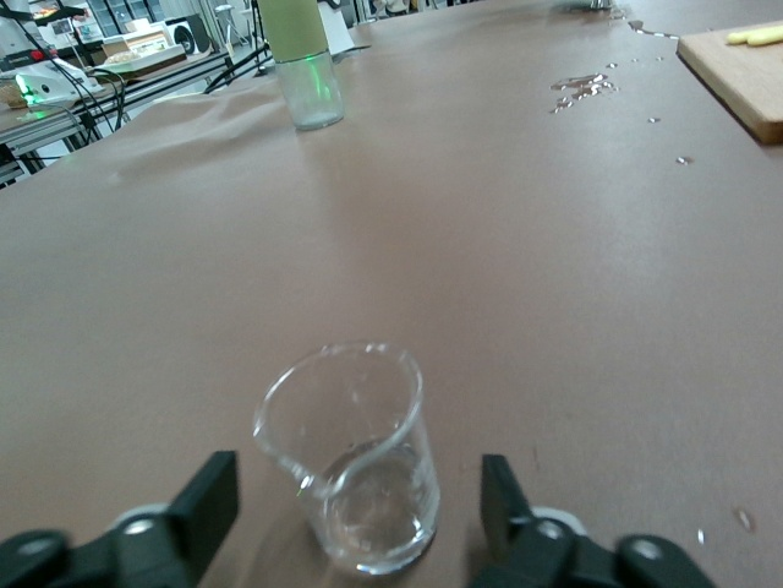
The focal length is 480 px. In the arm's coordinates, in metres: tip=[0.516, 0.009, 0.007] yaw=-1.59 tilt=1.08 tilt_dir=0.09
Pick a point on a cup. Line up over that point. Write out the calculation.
Cup: pixel (338, 419)
Spot straight below the gripper: (363, 468)
Gap right in the image ≈ -0.016 m
Gap up in the image ≈ 0.035 m
Image right, in the arm's axes = (cos(yaw), sin(yaw)) = (cos(-1.59), sin(-1.59)) = (-0.019, -1.000)
Image up, in the arm's axes = (-sin(yaw), cos(yaw)) = (1.000, -0.019)
Move = gap right × image right + gap up × image up = -0.016 × (-0.019, -1.000) + 0.035 × (1.000, -0.019) = (0.035, 0.015) m
Goal = tip + move = (0.516, 0.009) + (0.035, 0.015) = (0.551, 0.024) m
Distance to move = √(0.035² + 0.015²) = 0.038 m
Lined up already (within 0.02 m)? 0.038 ≥ 0.02, so no
